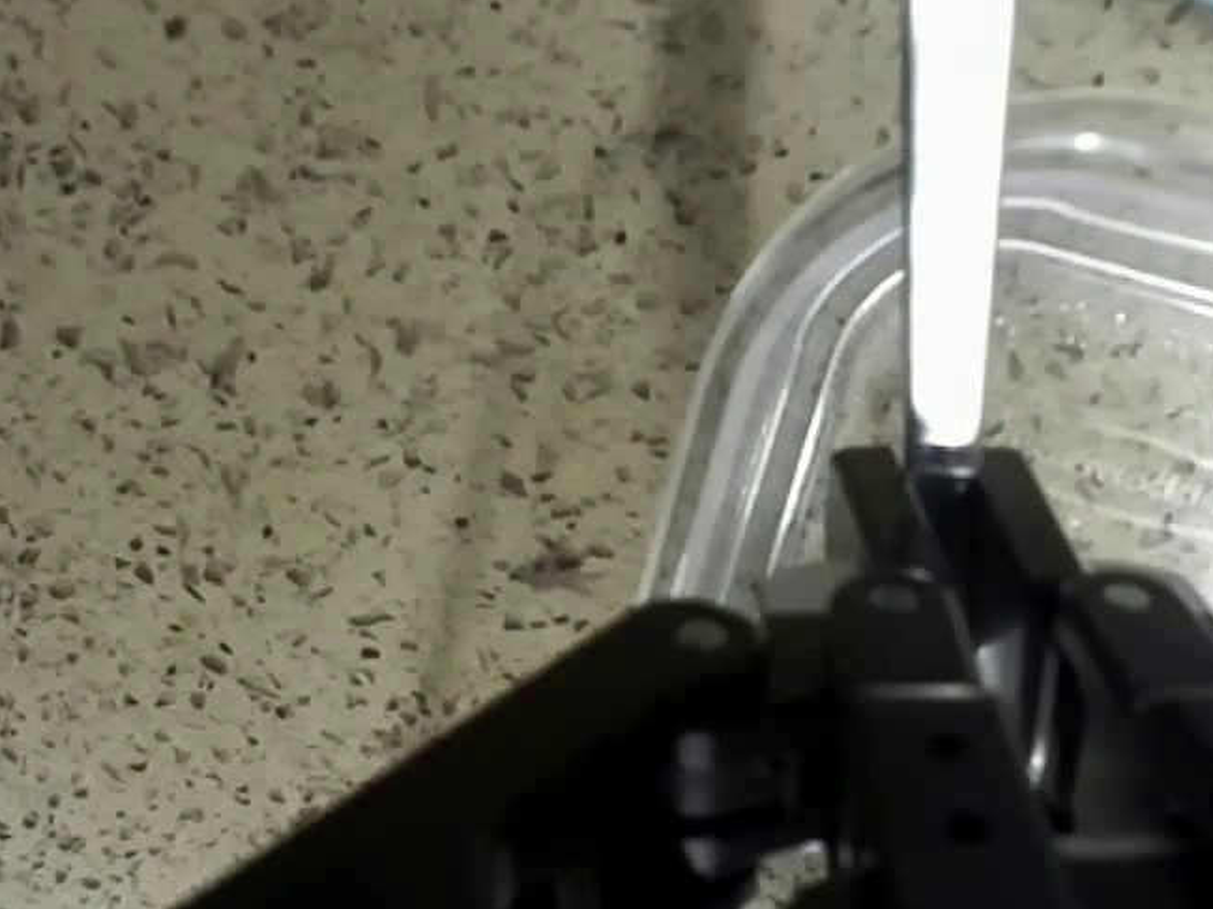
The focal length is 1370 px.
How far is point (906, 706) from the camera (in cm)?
10.5
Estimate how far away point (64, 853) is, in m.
0.256
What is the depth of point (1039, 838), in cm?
9.0
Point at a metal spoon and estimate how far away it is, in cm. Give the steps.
Location: (955, 141)
Edges: (904, 109), (1003, 111)
Span in the image = sqrt((1003 - 904)^2 + (111 - 109)^2) = 99 px
Actual span: about 1.1 cm
Distance from the camera = focal length * actual span / span in the image = 1370 * 1.1 / 99 = 15.2 cm
